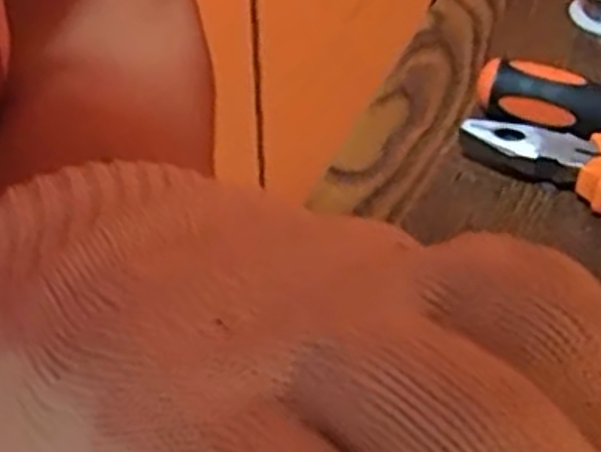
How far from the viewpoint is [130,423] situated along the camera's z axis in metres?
0.129

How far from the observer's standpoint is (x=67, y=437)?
138mm

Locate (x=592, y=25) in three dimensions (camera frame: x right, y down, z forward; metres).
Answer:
(0.153, -0.104, 0.484)

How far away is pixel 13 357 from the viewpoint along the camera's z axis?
0.157 m

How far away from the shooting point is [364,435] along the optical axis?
11.8 cm

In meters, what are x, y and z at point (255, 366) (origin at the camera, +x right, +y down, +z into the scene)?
(-0.006, 0.020, 0.128)

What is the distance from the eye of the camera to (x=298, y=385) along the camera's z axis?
0.411ft

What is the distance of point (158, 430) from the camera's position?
0.412 ft

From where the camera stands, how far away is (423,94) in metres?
0.435

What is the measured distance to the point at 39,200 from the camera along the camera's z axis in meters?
0.192

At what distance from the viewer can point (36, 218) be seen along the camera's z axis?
7.47 inches
